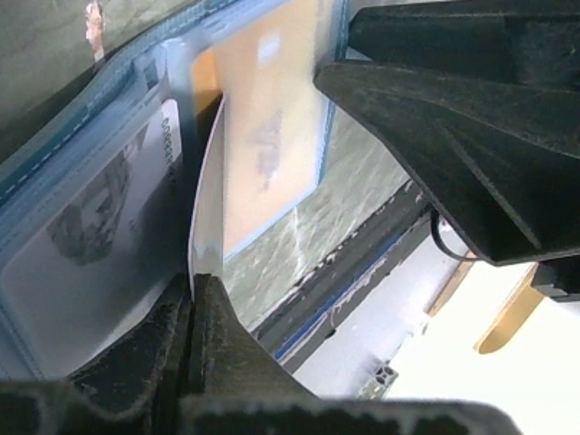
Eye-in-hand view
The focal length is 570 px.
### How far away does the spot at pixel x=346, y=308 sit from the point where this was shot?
roughly 16.1 inches

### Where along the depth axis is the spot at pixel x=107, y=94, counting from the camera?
roughly 4.5 inches

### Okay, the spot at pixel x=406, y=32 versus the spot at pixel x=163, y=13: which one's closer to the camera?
the spot at pixel x=163, y=13

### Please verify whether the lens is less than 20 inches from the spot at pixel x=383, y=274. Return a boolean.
true

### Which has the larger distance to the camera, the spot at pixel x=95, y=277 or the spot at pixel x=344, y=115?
the spot at pixel x=344, y=115

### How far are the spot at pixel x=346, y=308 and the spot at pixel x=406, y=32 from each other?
roughly 10.5 inches

